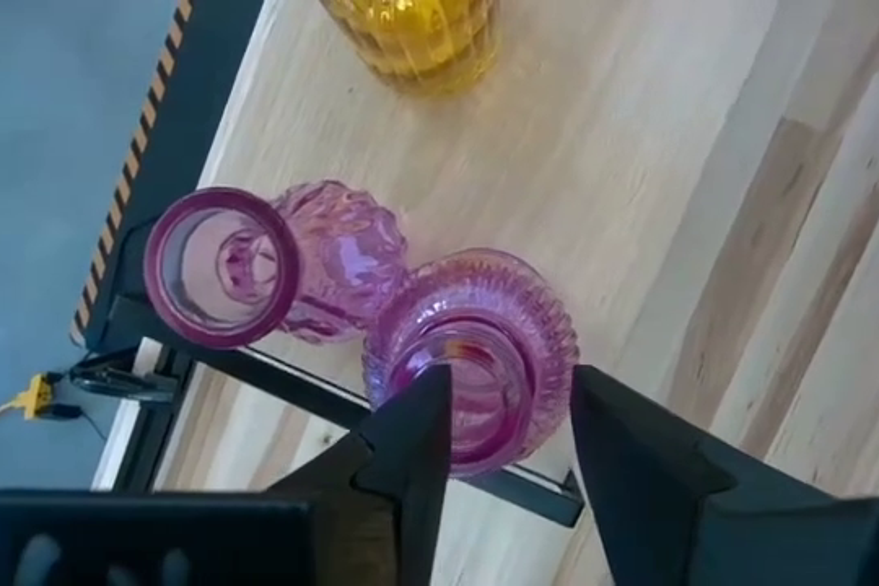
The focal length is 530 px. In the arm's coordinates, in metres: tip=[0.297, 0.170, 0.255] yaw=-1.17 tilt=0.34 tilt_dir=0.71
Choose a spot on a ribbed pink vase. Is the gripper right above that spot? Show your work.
Ribbed pink vase: at (288, 266)
Going straight down, the gripper lands at: (519, 385)
Error right in the picture: about -0.052 m
Error up in the picture: about 0.025 m
Picture right, in the arm's axes = (cos(yaw), sin(yaw)) = (cos(-1.17), sin(-1.17)) = (0.390, -0.921)
Picture up, in the arm's axes = (-sin(yaw), cos(yaw)) = (0.921, 0.390)
Move = error right * picture right + error up * picture up = -0.052 * (0.390, -0.921) + 0.025 * (0.921, 0.390) = (0.003, 0.058) m
Goal = tip + move = (0.297, 0.170) + (0.003, 0.058) = (0.300, 0.228) m
Distance to move = sqrt(0.003^2 + 0.058^2) = 0.058 m
Lined up (within 0.02 m)? 0.058 >= 0.02, so no
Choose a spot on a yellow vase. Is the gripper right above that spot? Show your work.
Yellow vase: at (425, 39)
Going straight down, the gripper lands at: (519, 385)
Error right in the picture: about -0.031 m
Error up in the picture: about 0.100 m
Picture right, in the arm's axes = (cos(yaw), sin(yaw)) = (cos(-1.17), sin(-1.17)) = (0.390, -0.921)
Picture up, in the arm's axes = (-sin(yaw), cos(yaw)) = (0.921, 0.390)
Move = error right * picture right + error up * picture up = -0.031 * (0.390, -0.921) + 0.100 * (0.921, 0.390) = (0.080, 0.068) m
Goal = tip + move = (0.297, 0.170) + (0.080, 0.068) = (0.377, 0.238) m
Distance to move = sqrt(0.080^2 + 0.068^2) = 0.105 m
Lined up (within 0.02 m)? 0.105 >= 0.02, so no
